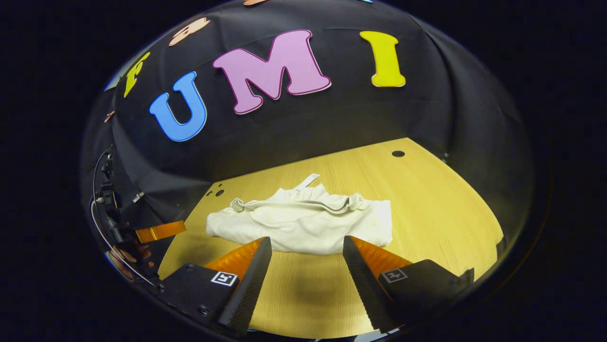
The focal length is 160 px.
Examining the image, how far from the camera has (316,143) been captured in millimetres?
607

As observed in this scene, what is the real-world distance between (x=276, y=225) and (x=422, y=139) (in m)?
0.779

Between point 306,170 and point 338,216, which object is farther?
point 306,170

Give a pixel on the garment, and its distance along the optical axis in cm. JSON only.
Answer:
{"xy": [303, 223], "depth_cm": 39.3}

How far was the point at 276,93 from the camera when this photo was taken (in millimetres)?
421

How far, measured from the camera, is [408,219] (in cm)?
30.3

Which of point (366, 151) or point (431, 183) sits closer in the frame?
point (431, 183)

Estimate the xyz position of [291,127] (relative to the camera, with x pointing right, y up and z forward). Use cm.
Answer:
(-4.6, 19.8, 53.7)

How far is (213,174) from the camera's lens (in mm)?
700

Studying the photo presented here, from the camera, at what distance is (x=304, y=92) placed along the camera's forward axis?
0.422 m

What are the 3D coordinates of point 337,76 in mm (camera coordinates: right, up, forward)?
(105, 348, 377)

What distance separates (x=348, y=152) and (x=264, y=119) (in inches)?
16.36

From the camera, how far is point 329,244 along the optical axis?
29.5 cm

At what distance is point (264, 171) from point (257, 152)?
0.587 feet

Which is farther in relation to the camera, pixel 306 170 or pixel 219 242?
pixel 306 170

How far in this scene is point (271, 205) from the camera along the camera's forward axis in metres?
0.492

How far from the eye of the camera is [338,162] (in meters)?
0.646

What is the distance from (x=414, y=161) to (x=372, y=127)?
9.01 inches
